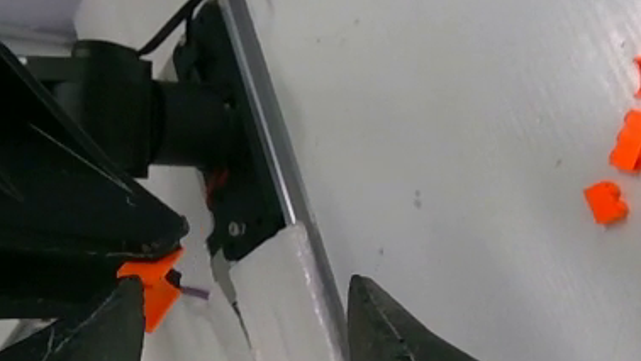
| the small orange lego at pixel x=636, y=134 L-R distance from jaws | Right: 5.9in |
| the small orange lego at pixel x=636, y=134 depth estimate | 10.3in |
